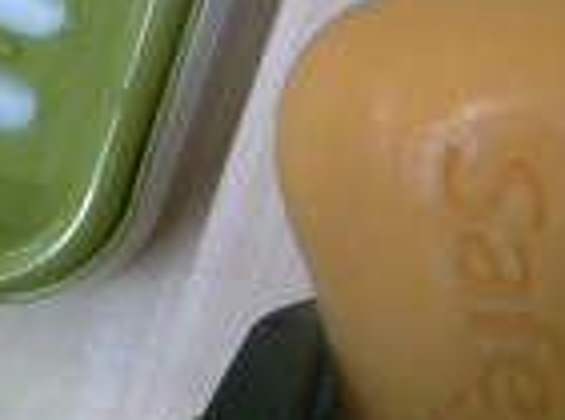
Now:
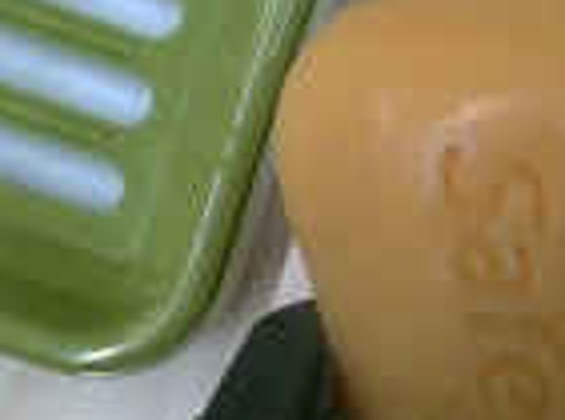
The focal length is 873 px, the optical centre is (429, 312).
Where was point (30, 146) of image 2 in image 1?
out of view
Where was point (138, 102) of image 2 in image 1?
[50, 12]
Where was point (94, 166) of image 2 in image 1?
[3, 81]
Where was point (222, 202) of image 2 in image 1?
[128, 105]
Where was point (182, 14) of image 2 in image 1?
out of view
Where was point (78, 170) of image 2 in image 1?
out of view
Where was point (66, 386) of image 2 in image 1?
out of view
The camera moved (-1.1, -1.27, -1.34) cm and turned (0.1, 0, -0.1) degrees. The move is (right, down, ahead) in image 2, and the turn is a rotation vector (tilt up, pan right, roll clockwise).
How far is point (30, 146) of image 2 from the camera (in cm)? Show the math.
Same point in image 1: out of view, so can't triangulate
Depth ≈ 16.5 cm
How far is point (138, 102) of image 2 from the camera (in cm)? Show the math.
Same point in image 1: (50, 12)
Lens distortion: small
With the camera's turn undone = (50, 12) rotated by (-0.1, 0, 0.1) degrees = (51, 13)
Parallax in y = 13 − 102 = -89 px
Pixels from centre = 13 − 312 = -299 px
Depth = (focal length × move down − pixels from centre × move ahead) ÷ parallax = (873 × (-1.27) − (-299) × (-1.34)) ÷ (-89) = (-1108.71 − 400.66) ÷ (-89) = -1509.37 ÷ (-89) = 17.0 cm
